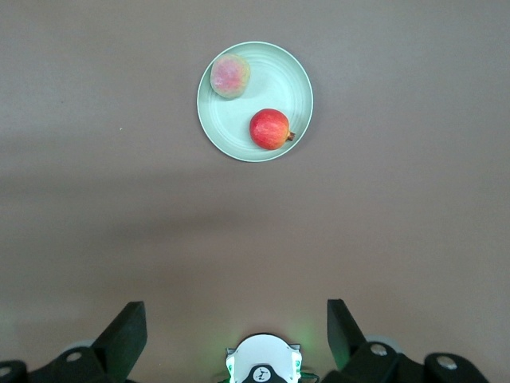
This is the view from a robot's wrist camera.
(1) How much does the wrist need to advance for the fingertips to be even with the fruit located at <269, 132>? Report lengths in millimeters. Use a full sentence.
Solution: The fingertips would draw level with the fruit located at <269, 132> after a forward move of 412 millimeters.
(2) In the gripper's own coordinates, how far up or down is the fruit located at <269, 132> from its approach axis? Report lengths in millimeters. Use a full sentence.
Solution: In gripper coordinates, the vertical correction needed to align with the fruit located at <269, 132> is 123 millimeters up.
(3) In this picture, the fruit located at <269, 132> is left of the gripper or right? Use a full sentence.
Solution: With respect to the fingers, the fruit located at <269, 132> is located on the right.
